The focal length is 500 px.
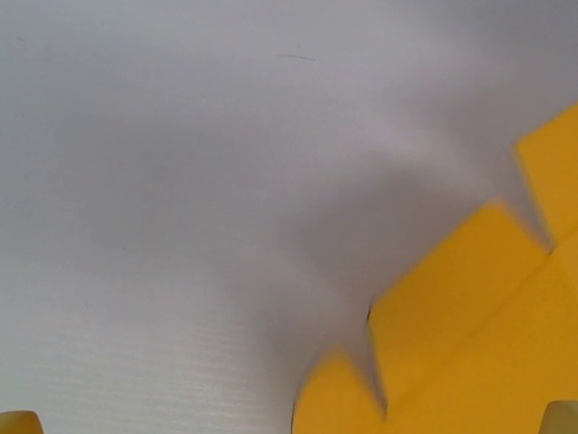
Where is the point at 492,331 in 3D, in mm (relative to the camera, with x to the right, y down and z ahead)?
(101, 57, 247)

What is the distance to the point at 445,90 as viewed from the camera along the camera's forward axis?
0.283 meters

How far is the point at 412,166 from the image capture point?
10.40 inches

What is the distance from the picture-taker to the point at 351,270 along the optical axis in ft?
0.784

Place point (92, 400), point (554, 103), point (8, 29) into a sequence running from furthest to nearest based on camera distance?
1. point (554, 103)
2. point (8, 29)
3. point (92, 400)

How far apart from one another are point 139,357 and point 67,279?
0.044 m

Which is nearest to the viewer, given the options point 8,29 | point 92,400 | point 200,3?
point 92,400

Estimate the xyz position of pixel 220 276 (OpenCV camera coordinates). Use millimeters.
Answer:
(-31, 27, 221)

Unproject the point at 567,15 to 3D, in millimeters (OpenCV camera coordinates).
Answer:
(175, -126, 325)

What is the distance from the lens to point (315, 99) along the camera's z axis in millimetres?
259

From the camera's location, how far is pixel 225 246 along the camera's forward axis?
0.226m

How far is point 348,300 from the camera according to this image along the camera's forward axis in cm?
23.5

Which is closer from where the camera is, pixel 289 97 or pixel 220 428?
pixel 220 428

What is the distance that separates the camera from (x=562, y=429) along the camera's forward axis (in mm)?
84

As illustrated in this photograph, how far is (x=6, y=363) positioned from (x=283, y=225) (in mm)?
130

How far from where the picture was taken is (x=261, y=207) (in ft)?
0.772

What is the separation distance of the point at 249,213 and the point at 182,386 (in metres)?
0.083

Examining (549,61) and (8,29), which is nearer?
(8,29)

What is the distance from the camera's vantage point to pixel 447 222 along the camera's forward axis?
0.261m

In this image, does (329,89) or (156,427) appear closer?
(156,427)

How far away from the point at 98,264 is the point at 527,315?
210mm

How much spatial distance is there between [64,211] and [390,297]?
0.506 feet
